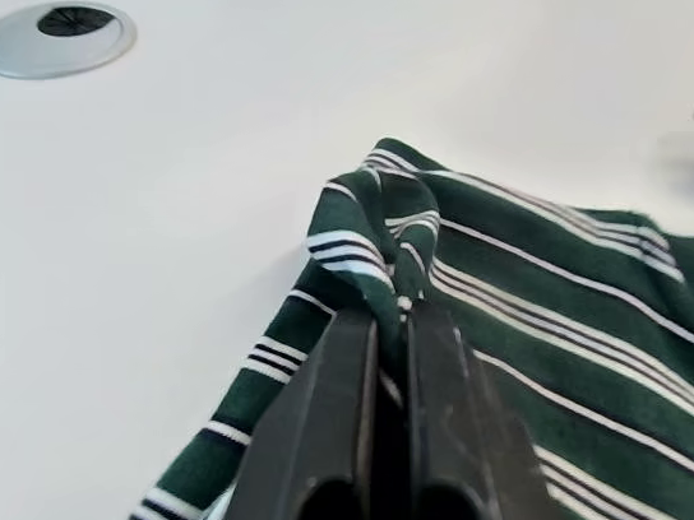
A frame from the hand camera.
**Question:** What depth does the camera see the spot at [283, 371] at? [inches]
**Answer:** Around 3.5 in.

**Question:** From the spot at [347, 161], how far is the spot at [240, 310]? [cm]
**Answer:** Around 7.0 cm.

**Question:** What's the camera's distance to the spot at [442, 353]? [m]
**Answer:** Around 0.066 m.

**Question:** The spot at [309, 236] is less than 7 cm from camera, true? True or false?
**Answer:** False.

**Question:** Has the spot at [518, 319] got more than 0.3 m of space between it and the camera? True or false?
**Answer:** False.

